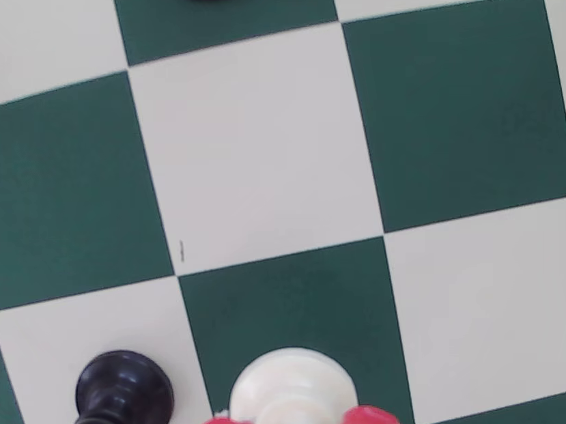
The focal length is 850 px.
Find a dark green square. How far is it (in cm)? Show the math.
Location: (46, 151)
Endpoints: (34, 96), (81, 292)
Size in pixels = sqrt((81 - 34)^2 + (292 - 96)^2) = 202 px
Real size ≈ 3.7 cm
Depth = focal length * real size / size in pixels = 850 * 3.7 / 202 = 15.6 cm
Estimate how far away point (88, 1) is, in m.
0.138
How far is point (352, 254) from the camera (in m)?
0.148
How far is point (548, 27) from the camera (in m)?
0.136
